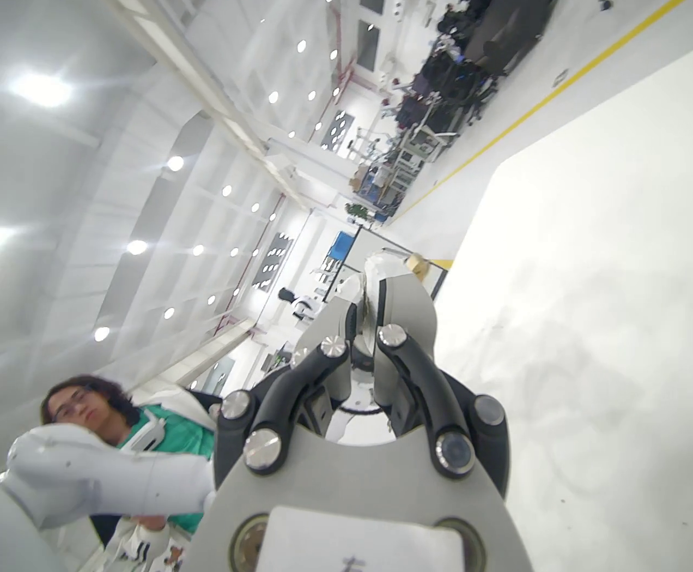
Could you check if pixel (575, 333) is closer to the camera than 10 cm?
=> no
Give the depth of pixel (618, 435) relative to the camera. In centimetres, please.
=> 17.3 cm
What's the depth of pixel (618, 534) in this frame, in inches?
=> 5.7 in
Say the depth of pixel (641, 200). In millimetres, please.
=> 221 mm
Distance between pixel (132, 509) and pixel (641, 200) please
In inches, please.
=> 30.5 in
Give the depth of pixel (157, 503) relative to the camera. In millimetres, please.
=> 410 mm
